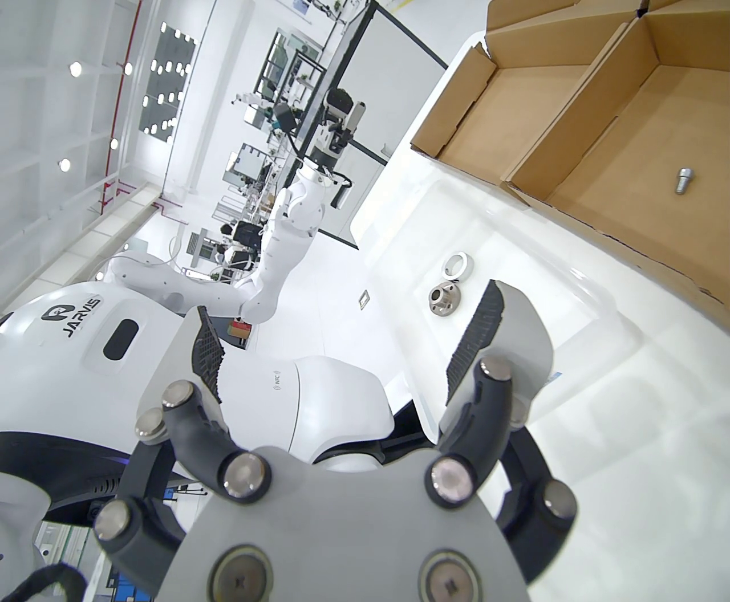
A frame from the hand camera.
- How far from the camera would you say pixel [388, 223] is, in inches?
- 28.4in
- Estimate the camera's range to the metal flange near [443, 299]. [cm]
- 41.3cm
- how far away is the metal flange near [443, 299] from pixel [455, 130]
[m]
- 0.391m
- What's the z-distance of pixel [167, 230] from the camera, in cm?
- 585.4cm
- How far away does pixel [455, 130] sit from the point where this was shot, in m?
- 0.565m
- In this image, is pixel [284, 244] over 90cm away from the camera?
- No
